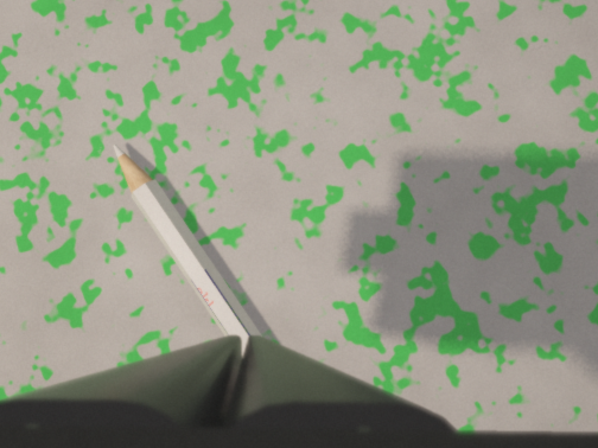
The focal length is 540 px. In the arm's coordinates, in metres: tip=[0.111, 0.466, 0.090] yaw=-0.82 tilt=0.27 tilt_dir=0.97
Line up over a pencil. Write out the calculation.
Pencil: at (186, 251)
Where the gripper would land: (283, 287)
Error right in the picture ≈ -0.032 m
Error up in the picture ≈ 0.013 m
Picture right, in the arm's axes = (cos(yaw), sin(yaw)) = (cos(-0.82), sin(-0.82)) = (0.682, -0.731)
Picture up, in the arm's axes = (-sin(yaw), cos(yaw)) = (0.731, 0.682)
Move = error right * picture right + error up * picture up = -0.032 * (0.682, -0.731) + 0.013 * (0.731, 0.682) = (-0.012, 0.032) m
New position = tip + move = (0.111, 0.466) + (-0.012, 0.032) = (0.099, 0.498) m
Distance to move = sqrt((-0.012)^2 + 0.032^2) = 0.034 m
Lined up before the move (within 0.02 m)? 0.034 >= 0.02, so no
